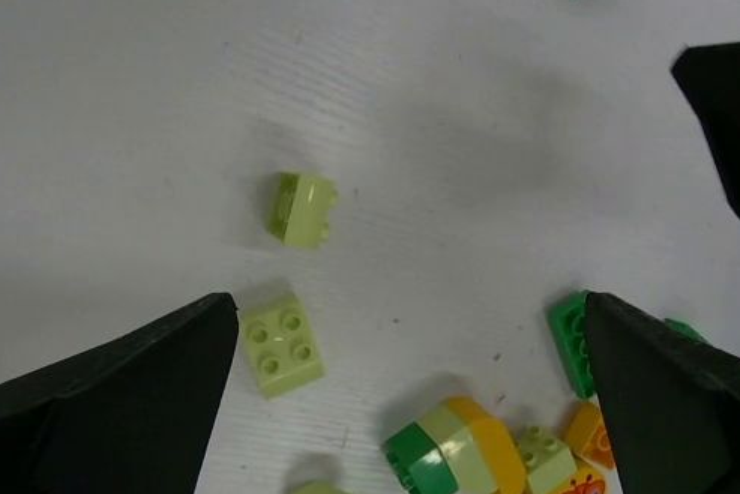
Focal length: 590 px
Rotating the image by a full turn, which half holds the square green lego at pixel (550, 466), right or left?
right
Which side of the square green lego at pixel (550, 466) is its near side to the gripper, left or right, as the camera sees it?
left
